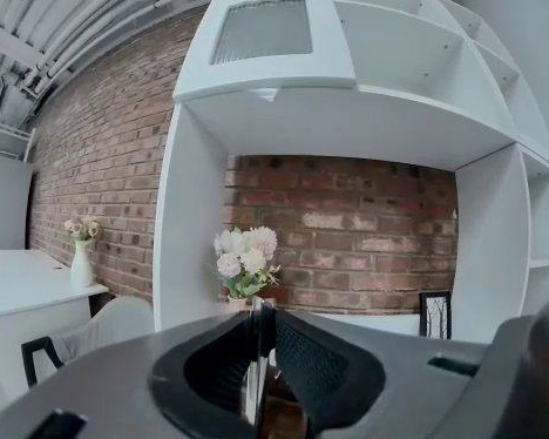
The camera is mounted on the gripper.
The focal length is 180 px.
**Question:** Measured from the camera, is the point at (375,162) farther than the point at (196,232)? Reply YES or NO.
**Answer:** YES.

**Question:** Assess if the point at (222,203) is at a larger distance from the camera than the point at (184,117). Reply YES or NO.
**Answer:** YES.

**Question:** the point at (215,270) further than 70 centimetres from cam
Reply YES or NO.
**Answer:** NO.

**Question:** Out of the point at (128,248) and the point at (234,146), which one is the farther away?
**Answer:** The point at (128,248).

**Question:** Please compute the straight-line distance between the point at (234,146) and the point at (196,232).
**Answer:** 25.1 centimetres.

